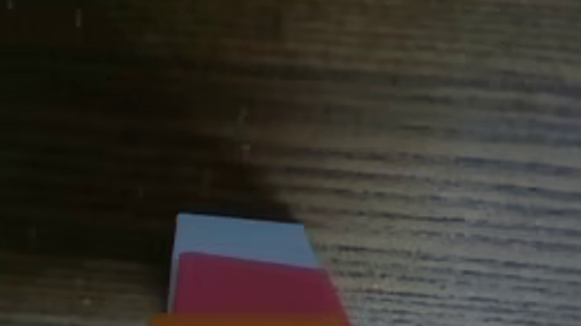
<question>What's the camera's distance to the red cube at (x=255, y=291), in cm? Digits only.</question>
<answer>11.2</answer>
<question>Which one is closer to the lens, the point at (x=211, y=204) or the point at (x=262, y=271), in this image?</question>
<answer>point at (x=262, y=271)</answer>
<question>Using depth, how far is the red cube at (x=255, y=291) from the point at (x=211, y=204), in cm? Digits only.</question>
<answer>3.8</answer>
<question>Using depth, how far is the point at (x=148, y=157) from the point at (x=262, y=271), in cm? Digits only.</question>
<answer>3.8</answer>
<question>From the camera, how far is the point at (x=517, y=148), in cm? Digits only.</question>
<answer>15.1</answer>
